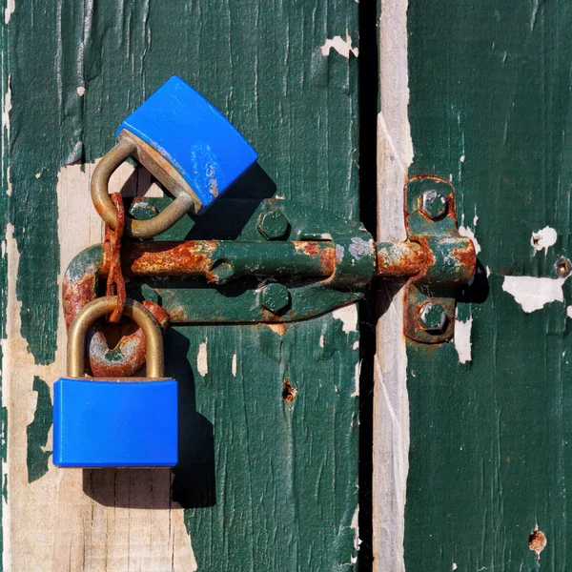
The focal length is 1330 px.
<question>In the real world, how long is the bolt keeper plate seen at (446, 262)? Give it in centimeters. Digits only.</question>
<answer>7.2</answer>
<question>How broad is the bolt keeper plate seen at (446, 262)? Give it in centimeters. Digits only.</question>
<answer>2.9</answer>
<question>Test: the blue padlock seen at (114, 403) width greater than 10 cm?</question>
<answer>No</answer>
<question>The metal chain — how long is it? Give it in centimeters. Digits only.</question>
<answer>5.2</answer>
